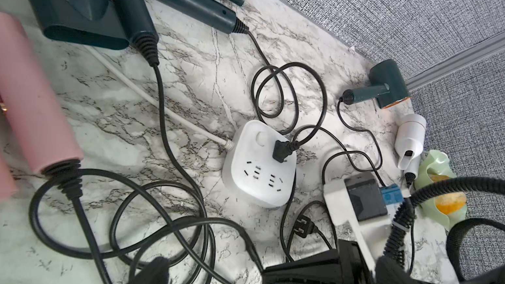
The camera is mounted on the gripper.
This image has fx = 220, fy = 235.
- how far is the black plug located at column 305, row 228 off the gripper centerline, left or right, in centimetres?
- 5.3cm to the right
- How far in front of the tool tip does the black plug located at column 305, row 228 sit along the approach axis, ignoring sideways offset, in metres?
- 0.164m
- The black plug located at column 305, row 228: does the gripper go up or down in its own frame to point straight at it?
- Down
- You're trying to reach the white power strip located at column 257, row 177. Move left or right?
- Left
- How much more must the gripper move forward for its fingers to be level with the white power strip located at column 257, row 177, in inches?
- 6.4in
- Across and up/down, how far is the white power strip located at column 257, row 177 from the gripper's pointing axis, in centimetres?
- 1.2cm to the left, then 7.2cm down
